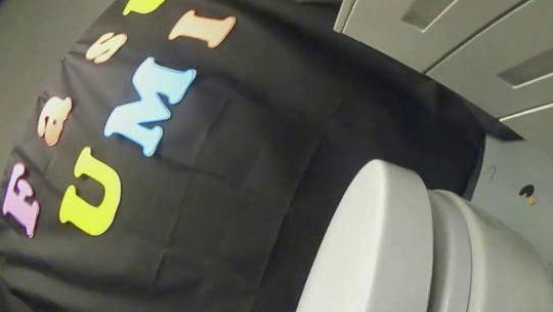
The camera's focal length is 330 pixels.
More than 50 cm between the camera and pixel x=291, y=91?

yes

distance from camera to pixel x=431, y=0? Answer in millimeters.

That's 232 mm.

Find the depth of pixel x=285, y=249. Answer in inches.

It's about 43.4 in away.

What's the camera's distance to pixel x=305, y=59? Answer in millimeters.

Depth: 1199 mm.

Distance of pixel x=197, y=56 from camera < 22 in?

no

